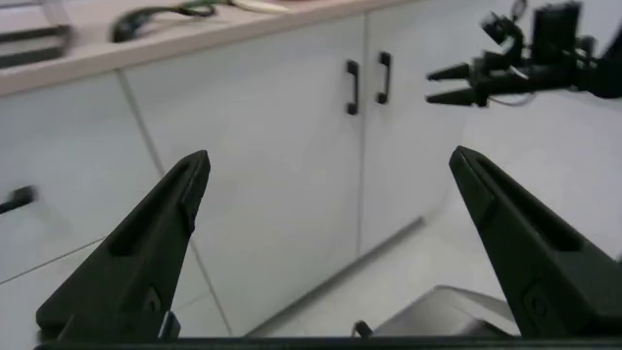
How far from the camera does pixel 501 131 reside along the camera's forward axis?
155.0cm

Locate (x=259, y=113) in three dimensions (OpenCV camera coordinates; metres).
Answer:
(-0.083, -0.098, 0.512)

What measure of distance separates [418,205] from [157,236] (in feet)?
3.18

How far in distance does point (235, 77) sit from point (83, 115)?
0.19 m

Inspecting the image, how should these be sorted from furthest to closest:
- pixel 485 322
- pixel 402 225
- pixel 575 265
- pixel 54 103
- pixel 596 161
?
pixel 596 161
pixel 402 225
pixel 485 322
pixel 54 103
pixel 575 265

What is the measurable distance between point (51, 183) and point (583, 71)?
720mm

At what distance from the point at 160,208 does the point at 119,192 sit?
401mm

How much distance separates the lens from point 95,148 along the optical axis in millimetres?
397

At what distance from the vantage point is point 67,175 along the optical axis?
0.39 m

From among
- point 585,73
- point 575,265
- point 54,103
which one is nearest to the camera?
point 575,265

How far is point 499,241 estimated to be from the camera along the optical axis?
0.10 meters

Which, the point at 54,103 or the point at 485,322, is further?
the point at 485,322

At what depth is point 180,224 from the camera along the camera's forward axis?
102 mm

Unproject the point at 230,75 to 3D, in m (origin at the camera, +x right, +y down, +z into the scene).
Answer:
(-0.114, -0.141, 0.456)

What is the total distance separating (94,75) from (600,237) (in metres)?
1.40

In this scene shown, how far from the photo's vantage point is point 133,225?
9.0cm

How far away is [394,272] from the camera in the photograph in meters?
0.98

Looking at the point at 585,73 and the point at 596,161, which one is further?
the point at 596,161

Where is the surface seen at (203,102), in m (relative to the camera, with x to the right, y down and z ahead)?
(-0.152, -0.102, 0.450)

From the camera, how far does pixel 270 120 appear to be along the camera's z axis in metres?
0.53

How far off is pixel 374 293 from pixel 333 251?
22.9 cm

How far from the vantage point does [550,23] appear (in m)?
0.45

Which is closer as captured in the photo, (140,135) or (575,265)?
(575,265)
